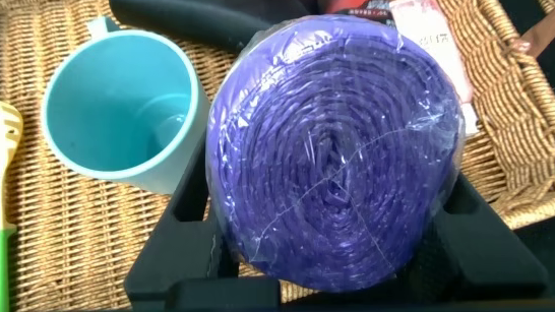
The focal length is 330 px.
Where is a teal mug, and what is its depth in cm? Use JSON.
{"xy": [117, 113], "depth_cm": 21.5}
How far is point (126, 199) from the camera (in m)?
0.24
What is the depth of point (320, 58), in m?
0.07
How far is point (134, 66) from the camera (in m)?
0.20
